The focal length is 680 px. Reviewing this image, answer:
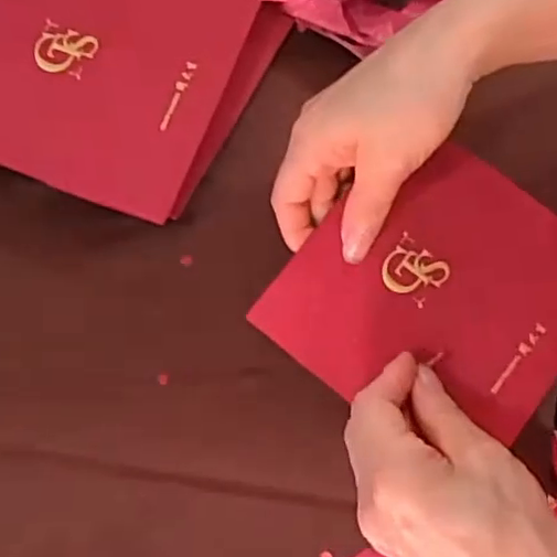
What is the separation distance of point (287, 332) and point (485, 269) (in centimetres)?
10.3

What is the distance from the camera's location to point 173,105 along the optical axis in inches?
14.21

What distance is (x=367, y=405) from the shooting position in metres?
0.281

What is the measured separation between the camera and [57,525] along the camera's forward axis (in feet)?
1.133

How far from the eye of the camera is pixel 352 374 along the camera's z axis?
13.03 inches

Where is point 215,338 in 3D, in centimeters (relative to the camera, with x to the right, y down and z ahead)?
(-3.3, 3.1, 36.3)

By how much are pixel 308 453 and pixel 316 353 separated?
5.4cm

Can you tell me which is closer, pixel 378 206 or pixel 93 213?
pixel 378 206

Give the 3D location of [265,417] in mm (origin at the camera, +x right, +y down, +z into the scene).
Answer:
(-6, 71, 353)

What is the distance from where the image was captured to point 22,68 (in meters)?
0.361

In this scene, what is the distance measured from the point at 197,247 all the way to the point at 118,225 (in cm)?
4.4

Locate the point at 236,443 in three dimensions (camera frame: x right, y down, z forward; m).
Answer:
(-0.021, 0.083, 0.350)

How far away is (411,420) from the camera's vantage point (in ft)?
0.963

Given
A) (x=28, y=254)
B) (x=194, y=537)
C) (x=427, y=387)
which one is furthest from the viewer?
(x=28, y=254)

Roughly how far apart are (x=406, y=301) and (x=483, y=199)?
64 millimetres

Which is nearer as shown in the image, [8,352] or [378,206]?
[378,206]

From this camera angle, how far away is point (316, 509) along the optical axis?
34.0 cm

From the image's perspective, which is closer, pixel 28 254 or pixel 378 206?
pixel 378 206

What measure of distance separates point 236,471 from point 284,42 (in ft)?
0.794

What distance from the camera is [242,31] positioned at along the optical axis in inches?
14.50

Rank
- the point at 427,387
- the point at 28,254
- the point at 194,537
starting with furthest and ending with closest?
the point at 28,254, the point at 194,537, the point at 427,387

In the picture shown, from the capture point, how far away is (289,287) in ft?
1.096

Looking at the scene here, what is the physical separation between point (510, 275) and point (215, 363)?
0.157 meters
